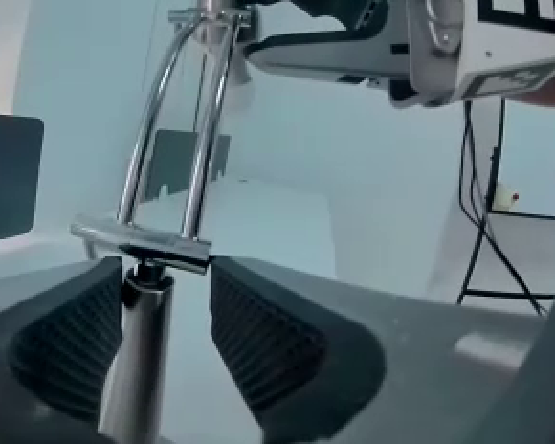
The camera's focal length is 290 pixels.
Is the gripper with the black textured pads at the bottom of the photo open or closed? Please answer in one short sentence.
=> The gripper is open.
please estimate depth for the spot at (133, 370)
Roughly is fine. Tell me briefly.
=> I'd estimate 13 centimetres.
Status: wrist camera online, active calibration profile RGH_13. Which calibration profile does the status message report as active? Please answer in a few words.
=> Profile RGH_13
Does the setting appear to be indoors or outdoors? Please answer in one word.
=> Indoors
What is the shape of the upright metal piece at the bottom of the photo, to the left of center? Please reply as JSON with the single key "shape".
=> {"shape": "cylinder"}
